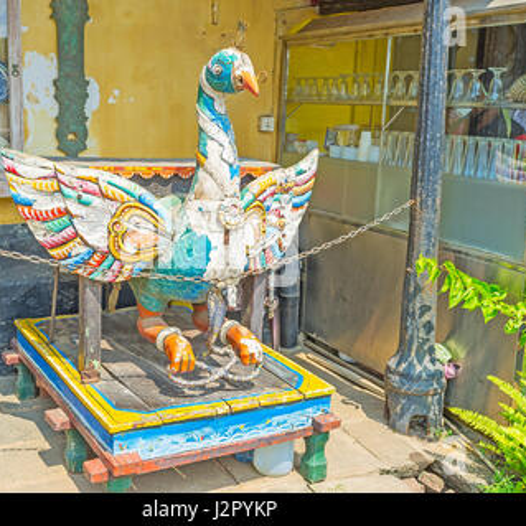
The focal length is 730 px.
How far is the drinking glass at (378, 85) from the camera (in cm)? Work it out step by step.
Edges: (378, 72), (378, 101)
Physical span ≈ 21.6 cm
Span in the image = 101 - 72 = 29 px
Distance = focal length × physical span / span in the image = 730 × 21.6 / 29 = 543.7 cm
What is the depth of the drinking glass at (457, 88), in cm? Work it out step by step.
Edges: (457, 70), (456, 102)
Physical span ≈ 21.5 cm
Span in the image = √((457 - 456)² + (102 - 70)²) = 32 px
Distance = focal length × physical span / span in the image = 730 × 21.5 / 32 = 490.5 cm
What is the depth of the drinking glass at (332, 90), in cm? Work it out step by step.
Edges: (331, 78), (333, 101)
Physical span ≈ 18.7 cm
Span in the image = √((333 - 331)² + (101 - 78)²) = 23 px
Distance = focal length × physical span / span in the image = 730 × 18.7 / 23 = 593.5 cm
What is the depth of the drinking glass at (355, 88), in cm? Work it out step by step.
Edges: (355, 75), (356, 99)
Physical span ≈ 18.5 cm
Span in the image = √((356 - 355)² + (99 - 75)²) = 24 px
Distance = focal length × physical span / span in the image = 730 × 18.5 / 24 = 562.7 cm
